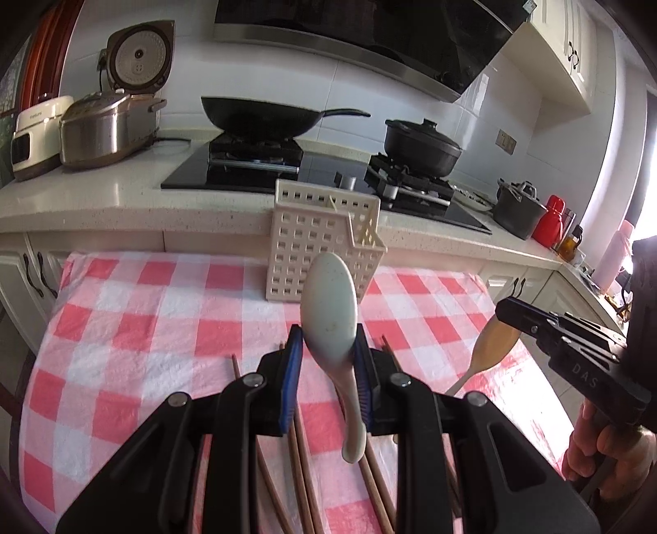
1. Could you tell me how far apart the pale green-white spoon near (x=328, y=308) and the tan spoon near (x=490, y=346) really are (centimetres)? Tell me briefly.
approx 15.2 centimeters
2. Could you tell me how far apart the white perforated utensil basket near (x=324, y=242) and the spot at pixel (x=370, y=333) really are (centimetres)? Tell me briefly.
approx 14.3 centimeters
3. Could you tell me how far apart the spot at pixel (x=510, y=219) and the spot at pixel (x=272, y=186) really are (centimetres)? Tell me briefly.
approx 82.0 centimeters
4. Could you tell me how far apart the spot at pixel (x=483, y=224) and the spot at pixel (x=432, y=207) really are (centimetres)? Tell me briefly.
approx 22.6 centimeters
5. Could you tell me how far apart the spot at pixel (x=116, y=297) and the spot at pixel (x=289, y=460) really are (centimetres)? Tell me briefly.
approx 30.6 centimeters
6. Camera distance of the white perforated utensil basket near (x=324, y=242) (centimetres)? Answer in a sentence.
The camera is 29.6 centimeters from the white perforated utensil basket near (x=324, y=242).
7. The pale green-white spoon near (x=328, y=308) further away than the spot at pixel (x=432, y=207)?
No.
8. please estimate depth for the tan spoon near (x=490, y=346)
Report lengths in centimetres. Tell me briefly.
Depth: 17.0 centimeters.
